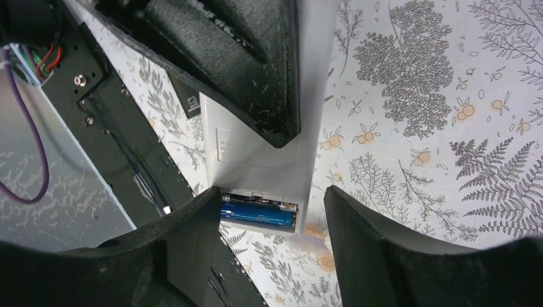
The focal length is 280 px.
### Pixel 145,69 — depth?
34.5 centimetres

### Pixel 200,224 — depth?
10.5 centimetres

### Pixel 221,276 — depth?
40.0 centimetres

### Pixel 143,36 — depth?
8.7 centimetres

### Pixel 333,240 — depth?
12.8 centimetres

### Pixel 286,71 — depth?
9.5 centimetres

### Tell me how far into the scene pixel 137,252 sits, measured from the camera.
6.2 centimetres

### Pixel 145,69 is how far from pixel 221,276?
30.1 centimetres

